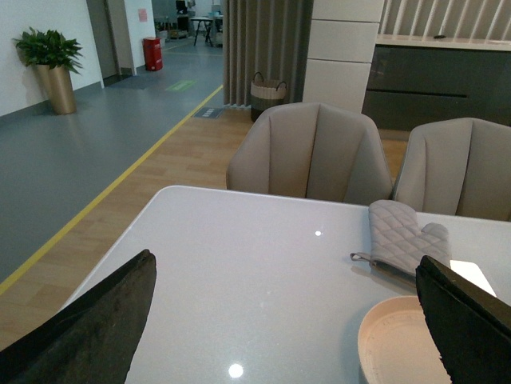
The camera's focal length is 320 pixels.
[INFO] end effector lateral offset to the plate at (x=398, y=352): 19.1 centimetres to the right.
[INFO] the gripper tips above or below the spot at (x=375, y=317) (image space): Above.
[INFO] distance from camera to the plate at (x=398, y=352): 44.1 centimetres.
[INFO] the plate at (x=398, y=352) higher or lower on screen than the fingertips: Lower.
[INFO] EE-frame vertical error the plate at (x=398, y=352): 33.9 centimetres down.
